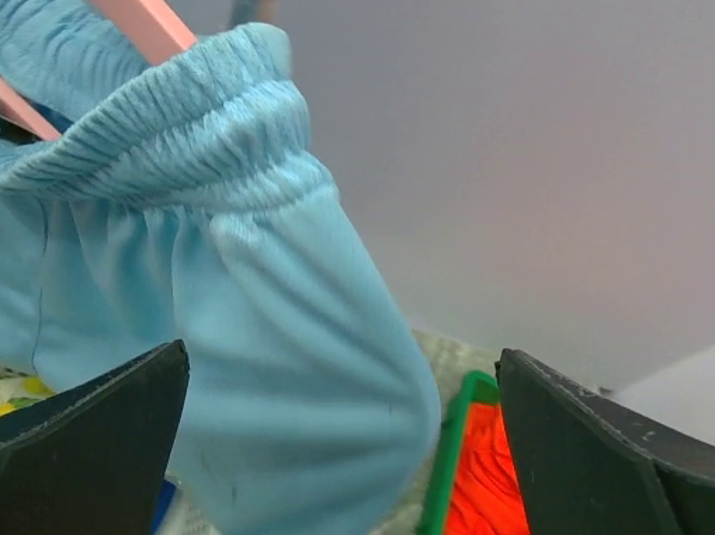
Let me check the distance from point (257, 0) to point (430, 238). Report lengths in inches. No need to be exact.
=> Straight line: 14 inches.
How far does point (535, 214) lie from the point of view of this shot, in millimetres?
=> That's 555 millimetres.
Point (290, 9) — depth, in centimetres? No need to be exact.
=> 42 centimetres.
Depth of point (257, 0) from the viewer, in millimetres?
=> Roughly 275 millimetres from the viewpoint.
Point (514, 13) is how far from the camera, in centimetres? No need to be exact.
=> Point (514, 13) sits about 41 centimetres away.
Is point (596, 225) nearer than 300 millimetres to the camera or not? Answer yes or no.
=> no
